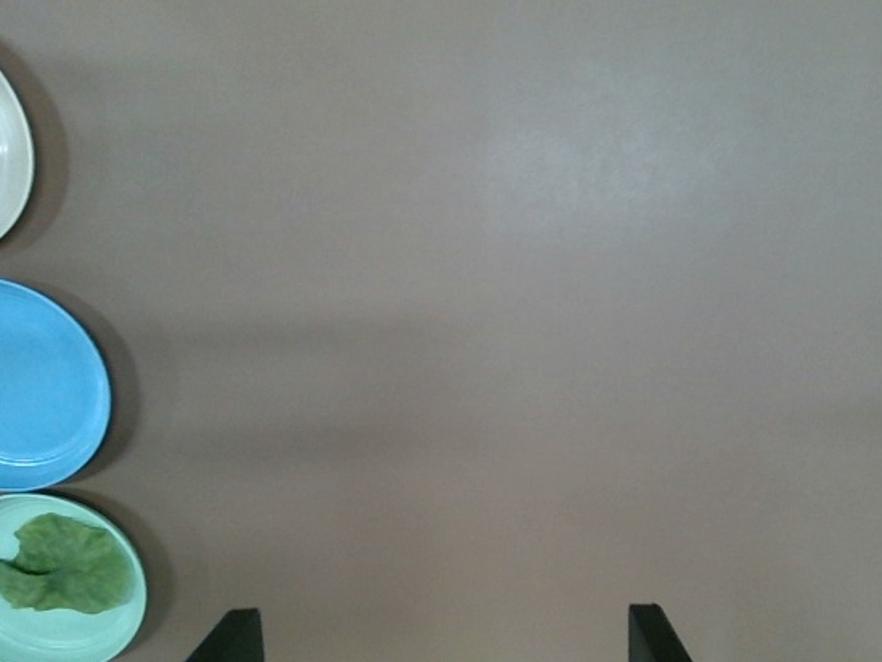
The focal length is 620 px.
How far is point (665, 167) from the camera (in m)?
0.553
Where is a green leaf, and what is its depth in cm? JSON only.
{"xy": [73, 566], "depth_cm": 60.9}
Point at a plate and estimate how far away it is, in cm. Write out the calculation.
Pixel: (40, 384)
Endpoints: (40, 294), (40, 487)
Size in pixels = 487 - 294 = 193 px
Actual size ~ 18.2 cm
Distance from the camera = focal length * actual size / size in pixels = 620 * 18.2 / 193 = 58.5 cm
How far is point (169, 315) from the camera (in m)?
0.566
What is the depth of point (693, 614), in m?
0.667
